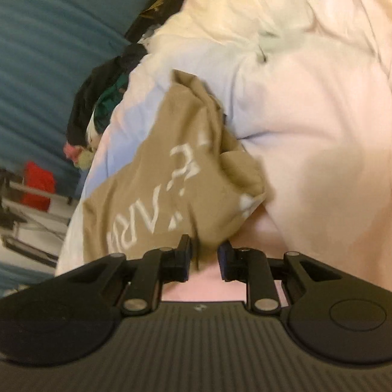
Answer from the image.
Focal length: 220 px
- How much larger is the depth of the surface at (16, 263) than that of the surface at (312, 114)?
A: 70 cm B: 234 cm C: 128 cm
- C
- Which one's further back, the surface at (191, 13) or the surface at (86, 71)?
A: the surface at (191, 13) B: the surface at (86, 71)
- B
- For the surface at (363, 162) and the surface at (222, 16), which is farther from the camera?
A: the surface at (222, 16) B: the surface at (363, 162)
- A
